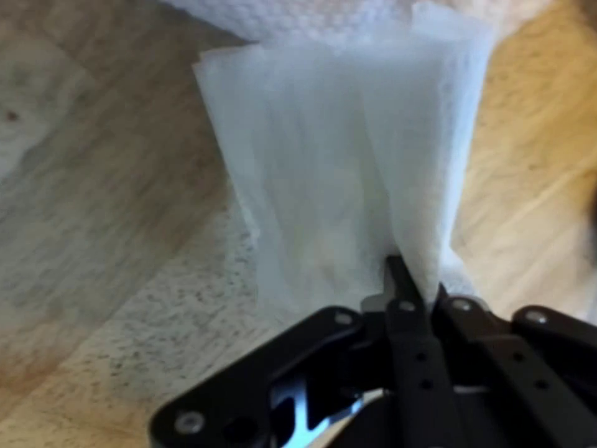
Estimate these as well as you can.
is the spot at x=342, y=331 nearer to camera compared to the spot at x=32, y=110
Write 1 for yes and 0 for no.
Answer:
1
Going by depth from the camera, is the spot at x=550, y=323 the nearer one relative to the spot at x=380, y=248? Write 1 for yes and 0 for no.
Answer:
1
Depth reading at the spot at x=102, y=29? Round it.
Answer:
Approximately 15 centimetres.
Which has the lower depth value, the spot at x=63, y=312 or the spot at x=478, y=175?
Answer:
The spot at x=63, y=312.
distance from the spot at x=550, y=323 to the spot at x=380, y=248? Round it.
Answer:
Approximately 6 centimetres.
